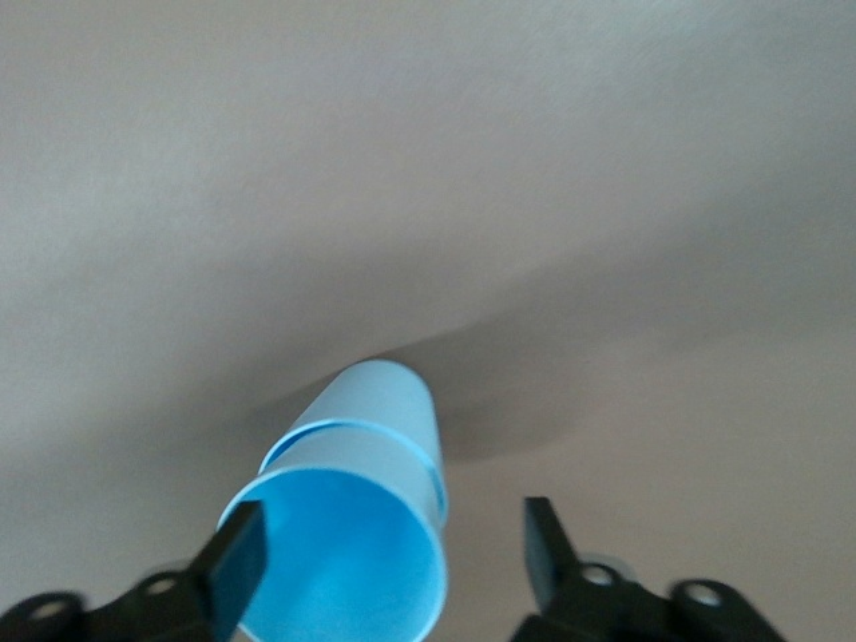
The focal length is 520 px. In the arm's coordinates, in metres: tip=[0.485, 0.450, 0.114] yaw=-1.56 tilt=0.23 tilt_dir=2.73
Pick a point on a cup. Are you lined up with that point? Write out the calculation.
Cup: at (351, 549)
Where the gripper would land: (420, 404)
Error right in the image: about -0.021 m
Error up in the image: about -0.033 m
Image right, in the arm's axes = (cos(yaw), sin(yaw)) = (cos(-1.56), sin(-1.56)) = (0.011, -1.000)
Image up, in the arm's axes = (-sin(yaw), cos(yaw)) = (1.000, 0.011)
Move = error right * image right + error up * image up = -0.021 * (0.011, -1.000) + (-0.033) * (1.000, 0.011) = (-0.033, 0.021) m
Target = tip + move = (0.485, 0.450) + (-0.033, 0.021) = (0.452, 0.471) m
Distance to move = sqrt((-0.033)^2 + 0.021^2) = 0.039 m
Lined up (within 0.02 m)? 0.039 >= 0.02, so no
